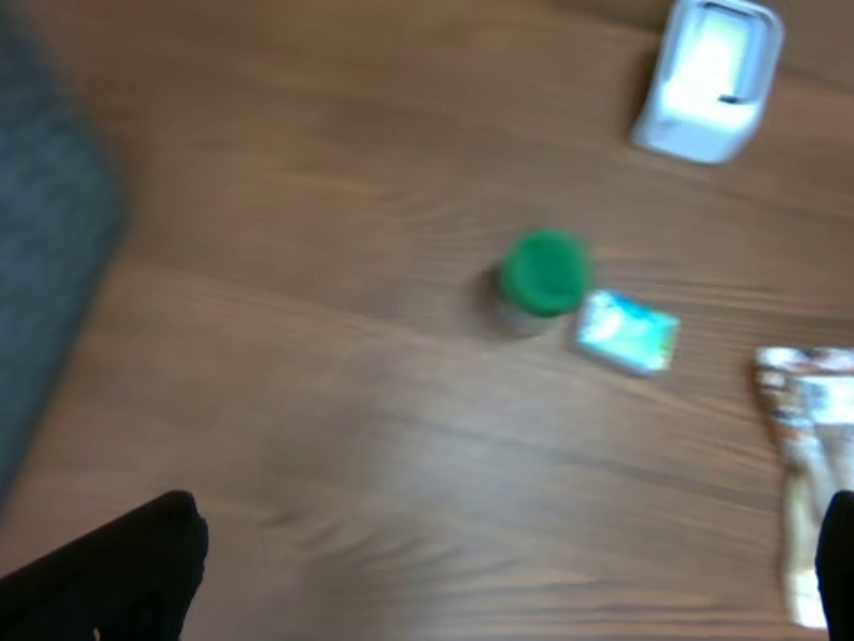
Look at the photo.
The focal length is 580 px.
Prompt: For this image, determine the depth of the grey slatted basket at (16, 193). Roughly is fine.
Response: 32cm

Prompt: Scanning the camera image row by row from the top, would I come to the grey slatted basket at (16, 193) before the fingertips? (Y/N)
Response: Y

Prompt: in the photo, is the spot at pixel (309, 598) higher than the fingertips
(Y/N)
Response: N

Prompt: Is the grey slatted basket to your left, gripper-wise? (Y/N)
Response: Y

